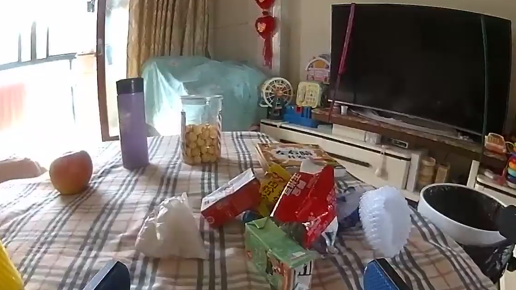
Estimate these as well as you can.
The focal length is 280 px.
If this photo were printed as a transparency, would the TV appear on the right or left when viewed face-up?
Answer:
right
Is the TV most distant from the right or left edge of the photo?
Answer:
left
